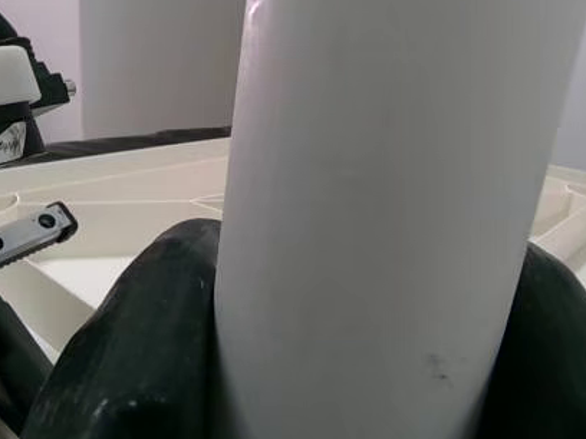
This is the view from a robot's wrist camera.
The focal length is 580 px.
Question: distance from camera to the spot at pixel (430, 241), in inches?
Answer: 2.3

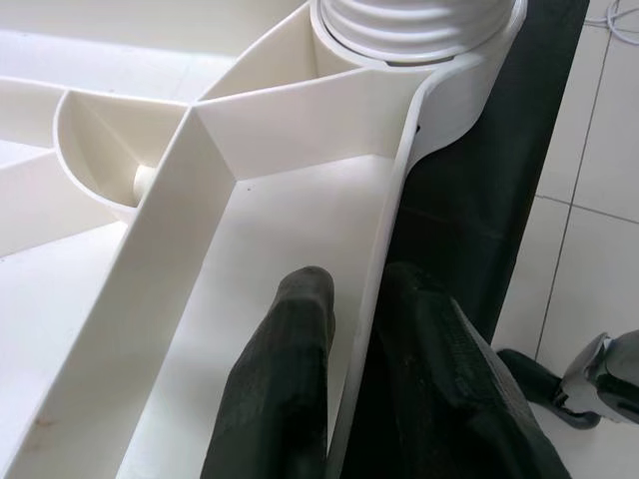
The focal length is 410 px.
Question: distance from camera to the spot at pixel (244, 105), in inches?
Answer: 5.2

